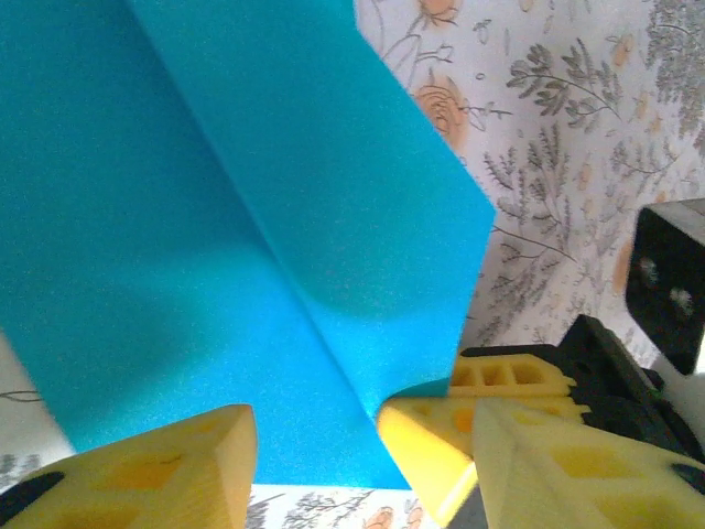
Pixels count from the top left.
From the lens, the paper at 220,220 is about 10 centimetres away.
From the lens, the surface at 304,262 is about 11 centimetres away.
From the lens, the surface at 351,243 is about 11 centimetres away.
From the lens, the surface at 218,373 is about 11 centimetres away.
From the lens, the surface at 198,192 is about 10 centimetres away.
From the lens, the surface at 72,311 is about 9 centimetres away.
